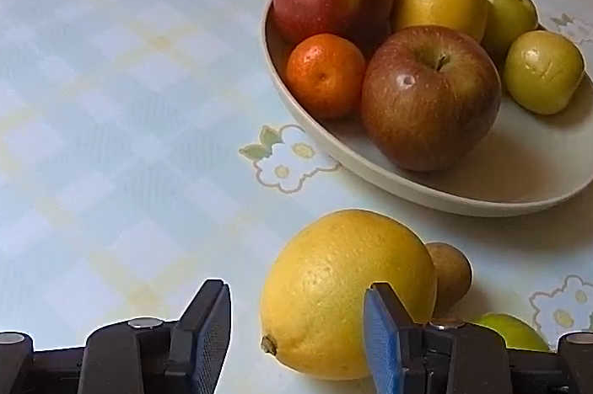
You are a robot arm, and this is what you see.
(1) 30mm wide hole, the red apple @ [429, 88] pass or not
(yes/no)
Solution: No.
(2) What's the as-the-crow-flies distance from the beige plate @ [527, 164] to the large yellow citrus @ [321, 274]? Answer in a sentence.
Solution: It's about 173mm.
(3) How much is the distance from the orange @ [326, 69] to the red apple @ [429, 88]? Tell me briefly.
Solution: Straight line: 51mm.
